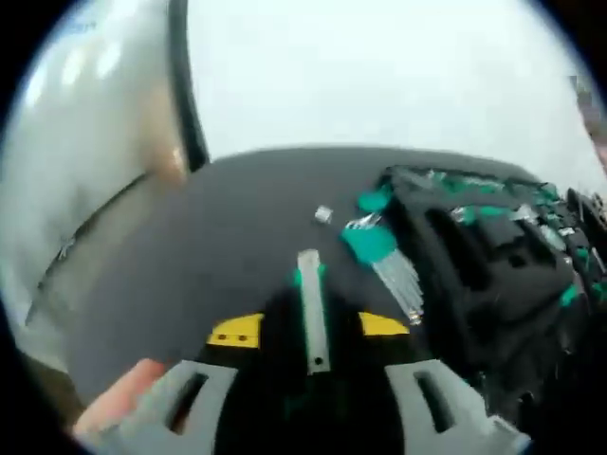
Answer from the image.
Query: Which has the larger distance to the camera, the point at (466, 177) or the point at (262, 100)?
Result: point at (262, 100)
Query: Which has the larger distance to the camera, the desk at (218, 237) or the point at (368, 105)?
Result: point at (368, 105)
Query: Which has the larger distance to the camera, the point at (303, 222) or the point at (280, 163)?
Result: point at (280, 163)
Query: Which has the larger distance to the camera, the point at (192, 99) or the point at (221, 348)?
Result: point at (192, 99)
